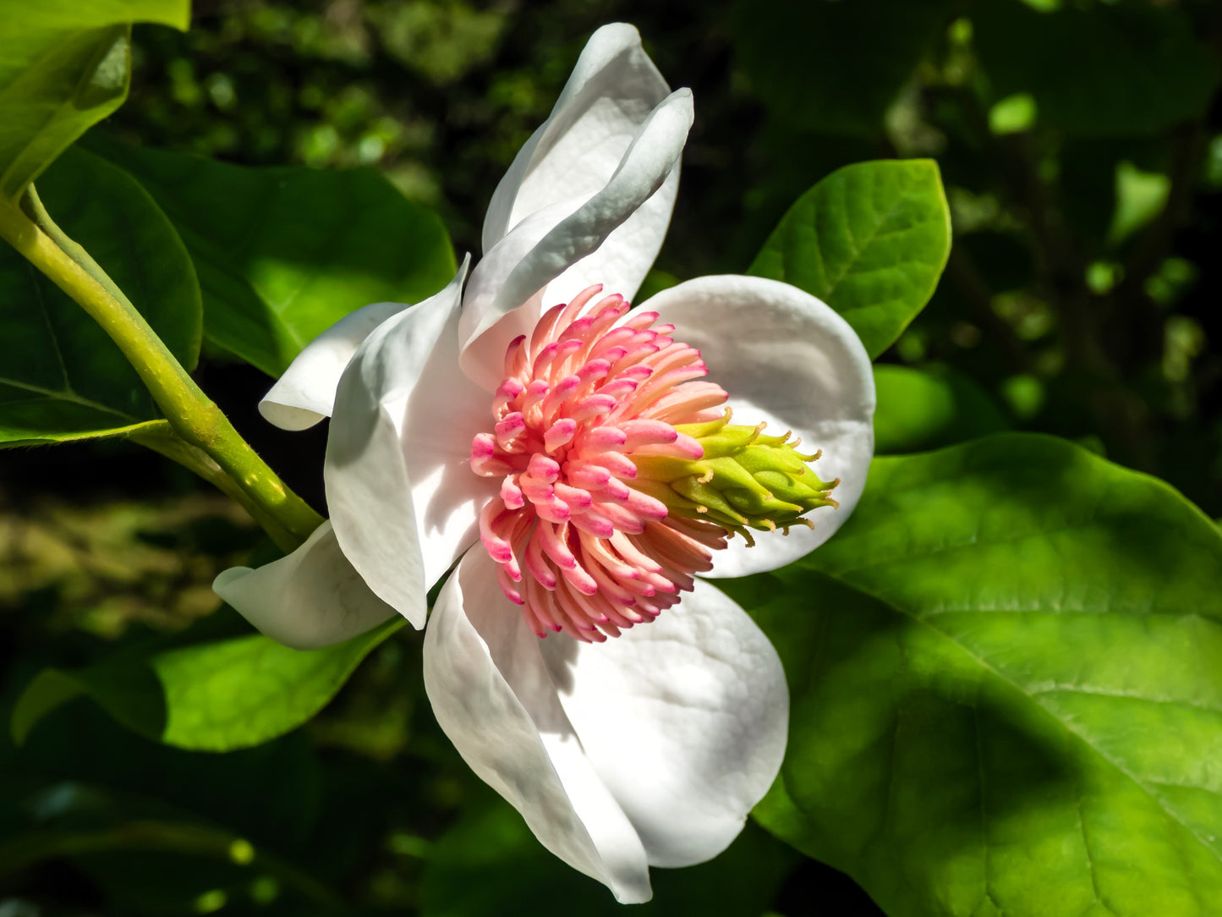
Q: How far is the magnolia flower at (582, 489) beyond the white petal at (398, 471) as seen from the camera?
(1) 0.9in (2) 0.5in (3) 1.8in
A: (1)
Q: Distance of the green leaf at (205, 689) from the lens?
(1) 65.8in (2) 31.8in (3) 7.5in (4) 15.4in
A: (3)
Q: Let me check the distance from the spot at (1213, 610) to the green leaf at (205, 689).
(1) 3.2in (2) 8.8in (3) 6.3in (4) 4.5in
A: (4)
